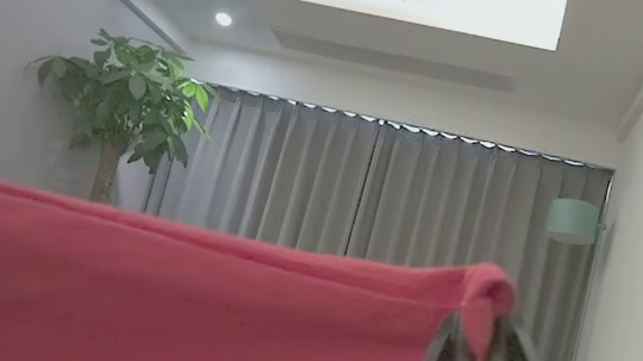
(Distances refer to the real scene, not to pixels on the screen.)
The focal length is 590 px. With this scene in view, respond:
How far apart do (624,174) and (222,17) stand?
8.480 ft

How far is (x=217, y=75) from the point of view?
4.281m

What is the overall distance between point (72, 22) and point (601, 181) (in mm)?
3035

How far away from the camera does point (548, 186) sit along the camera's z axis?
11.663 feet

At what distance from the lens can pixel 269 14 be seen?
378.3 cm

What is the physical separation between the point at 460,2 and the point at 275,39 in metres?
1.438

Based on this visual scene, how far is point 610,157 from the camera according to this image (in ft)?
11.315

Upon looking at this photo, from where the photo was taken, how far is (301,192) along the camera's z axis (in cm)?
396.7

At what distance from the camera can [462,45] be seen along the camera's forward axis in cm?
330.0

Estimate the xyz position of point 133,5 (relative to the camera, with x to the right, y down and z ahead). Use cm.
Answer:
(-101.1, -96.1, 386.9)

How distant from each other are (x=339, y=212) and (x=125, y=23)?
62.30 inches

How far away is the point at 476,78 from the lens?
3585 millimetres

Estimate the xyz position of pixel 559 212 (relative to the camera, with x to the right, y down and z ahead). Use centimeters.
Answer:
(125.6, 14.9, 299.5)

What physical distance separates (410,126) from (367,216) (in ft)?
2.094

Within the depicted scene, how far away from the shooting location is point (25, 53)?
3254mm

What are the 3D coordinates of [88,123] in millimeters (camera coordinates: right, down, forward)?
(-1158, -269, 3492)

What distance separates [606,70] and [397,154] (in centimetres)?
141.8

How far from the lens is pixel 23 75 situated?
325.0 cm
